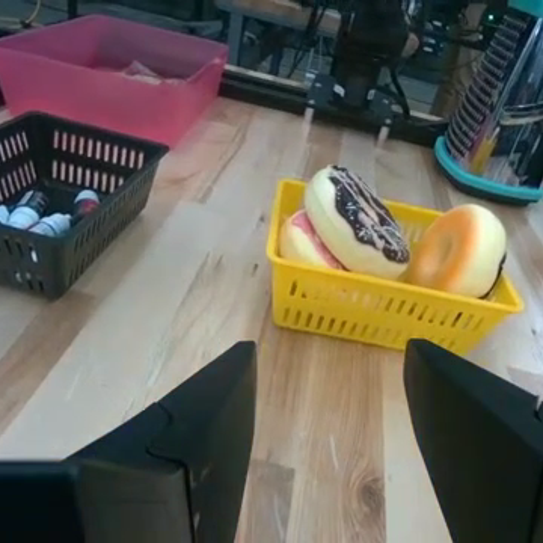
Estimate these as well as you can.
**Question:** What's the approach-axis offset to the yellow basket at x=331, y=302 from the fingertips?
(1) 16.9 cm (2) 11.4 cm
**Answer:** 1

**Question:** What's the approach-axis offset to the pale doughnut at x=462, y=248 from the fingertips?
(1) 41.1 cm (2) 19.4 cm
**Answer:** 2

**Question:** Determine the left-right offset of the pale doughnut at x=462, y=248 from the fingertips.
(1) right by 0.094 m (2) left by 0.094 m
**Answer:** 1

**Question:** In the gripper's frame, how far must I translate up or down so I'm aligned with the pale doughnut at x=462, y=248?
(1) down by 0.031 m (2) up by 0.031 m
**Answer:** 1

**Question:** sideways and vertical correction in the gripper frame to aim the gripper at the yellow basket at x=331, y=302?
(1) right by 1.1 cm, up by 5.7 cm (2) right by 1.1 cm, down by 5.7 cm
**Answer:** 2

